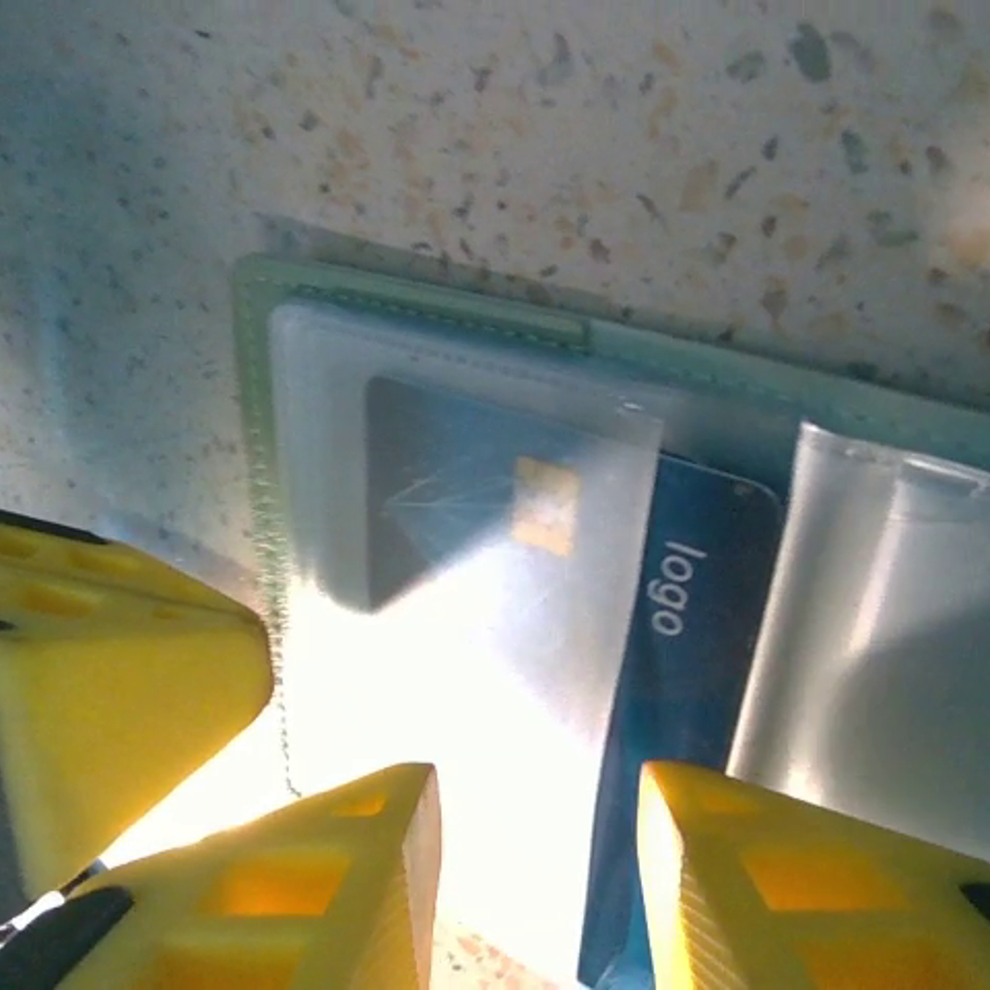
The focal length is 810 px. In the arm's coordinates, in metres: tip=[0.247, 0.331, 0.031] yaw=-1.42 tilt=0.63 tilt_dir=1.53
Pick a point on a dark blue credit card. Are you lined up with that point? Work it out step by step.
Dark blue credit card: at (714, 524)
Going straight down, the gripper lands at: (595, 748)
Gap right in the picture ~ 0.014 m
Gap up in the picture ~ 0.033 m
Picture right, in the arm's axes = (cos(yaw), sin(yaw)) = (cos(-1.42), sin(-1.42)) = (0.150, -0.989)
Picture up, in the arm's axes = (-sin(yaw), cos(yaw)) = (0.989, 0.150)
Move = gap right * picture right + gap up * picture up = 0.014 * (0.150, -0.989) + 0.033 * (0.989, 0.150) = (0.035, -0.009) m
Goal = tip + move = (0.247, 0.331) + (0.035, -0.009) = (0.282, 0.322) m
Distance to move = sqrt(0.035**2 + (-0.009)**2) = 0.036 m
Lined up (within 0.02 m)? 0.036 >= 0.02, so no
